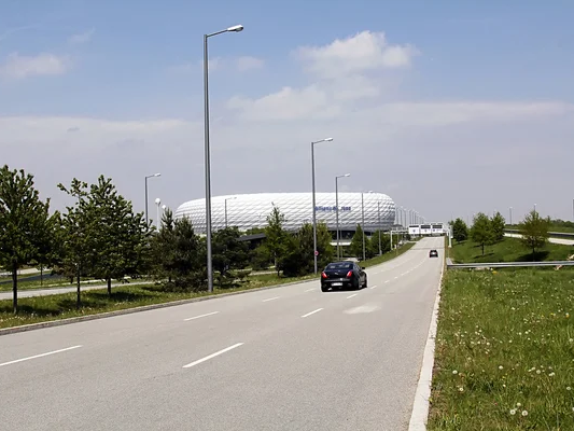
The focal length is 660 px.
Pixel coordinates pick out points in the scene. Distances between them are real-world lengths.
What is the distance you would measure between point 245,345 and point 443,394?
556 centimetres

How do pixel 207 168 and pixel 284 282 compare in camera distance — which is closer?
pixel 207 168

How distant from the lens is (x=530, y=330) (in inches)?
482

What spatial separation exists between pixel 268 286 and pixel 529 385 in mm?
31115

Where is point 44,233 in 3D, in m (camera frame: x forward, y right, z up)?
(27.49, -10.07, -0.74)

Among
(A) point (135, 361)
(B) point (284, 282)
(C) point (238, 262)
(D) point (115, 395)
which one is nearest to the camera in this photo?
(D) point (115, 395)

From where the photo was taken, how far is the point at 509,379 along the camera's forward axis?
764 centimetres

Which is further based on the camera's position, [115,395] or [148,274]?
[148,274]

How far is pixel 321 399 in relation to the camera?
7522 millimetres

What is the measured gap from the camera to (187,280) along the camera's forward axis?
4739cm

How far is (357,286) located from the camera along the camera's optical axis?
106 feet

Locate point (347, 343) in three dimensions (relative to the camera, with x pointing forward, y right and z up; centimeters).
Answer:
(1252, 114, -241)

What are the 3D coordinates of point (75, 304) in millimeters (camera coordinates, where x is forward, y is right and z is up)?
(33048, -10542, -4439)

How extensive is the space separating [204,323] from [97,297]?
23.7 metres

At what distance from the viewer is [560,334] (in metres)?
11.5

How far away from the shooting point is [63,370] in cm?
976

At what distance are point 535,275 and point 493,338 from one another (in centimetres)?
3179

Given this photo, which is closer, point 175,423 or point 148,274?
point 175,423

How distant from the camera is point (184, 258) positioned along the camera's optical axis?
48.1 m

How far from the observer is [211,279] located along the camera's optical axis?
30.8 m

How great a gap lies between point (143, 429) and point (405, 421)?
8.24 feet

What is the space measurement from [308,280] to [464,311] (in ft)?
97.8

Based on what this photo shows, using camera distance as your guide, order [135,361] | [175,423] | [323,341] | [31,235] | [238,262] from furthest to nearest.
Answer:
[238,262]
[31,235]
[323,341]
[135,361]
[175,423]
